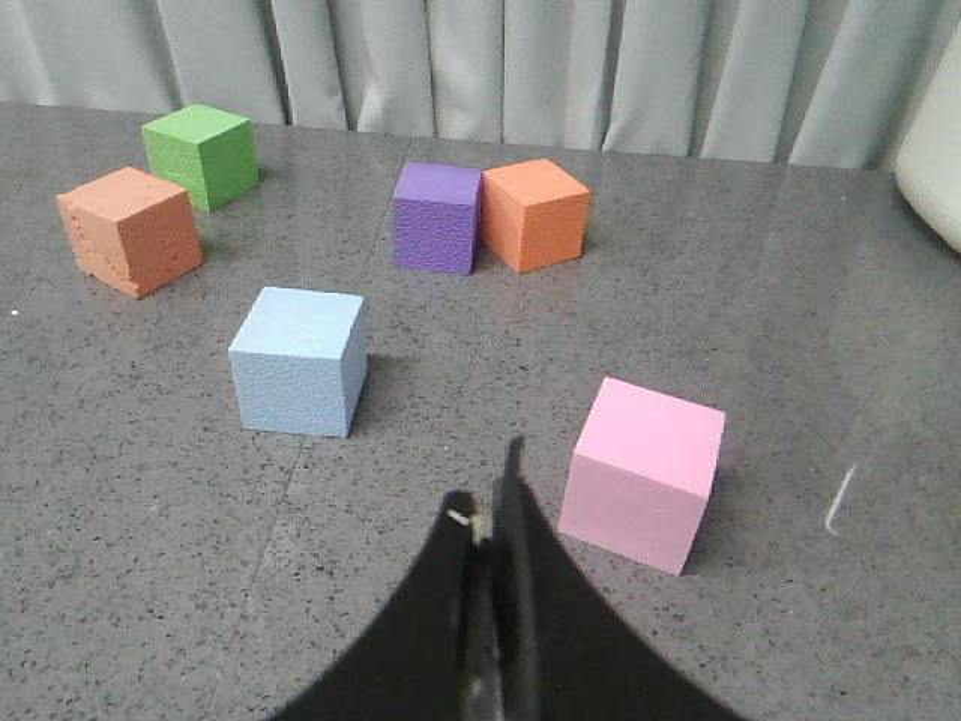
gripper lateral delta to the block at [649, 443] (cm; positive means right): 7.7
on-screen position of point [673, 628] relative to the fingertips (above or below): below
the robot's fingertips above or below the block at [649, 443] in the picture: below
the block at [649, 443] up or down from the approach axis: down
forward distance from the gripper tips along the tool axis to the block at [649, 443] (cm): 21.1
